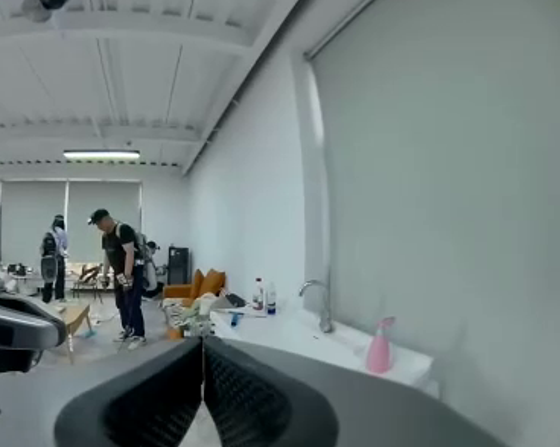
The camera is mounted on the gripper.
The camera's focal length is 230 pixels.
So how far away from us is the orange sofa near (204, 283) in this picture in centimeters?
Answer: 260 cm
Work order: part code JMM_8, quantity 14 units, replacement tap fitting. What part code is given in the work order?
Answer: The part code is JMM_8.
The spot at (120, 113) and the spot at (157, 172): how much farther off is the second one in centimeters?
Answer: 172 cm
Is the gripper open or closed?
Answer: Closed or nearly closed
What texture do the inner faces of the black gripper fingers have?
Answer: A textured grid of small bumps
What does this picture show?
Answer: A wide-angle view from a gripper shows a bright white room with a counter, a faucet and a pink spray bottle on the right, and people wearing backpacks near some furniture on the left.
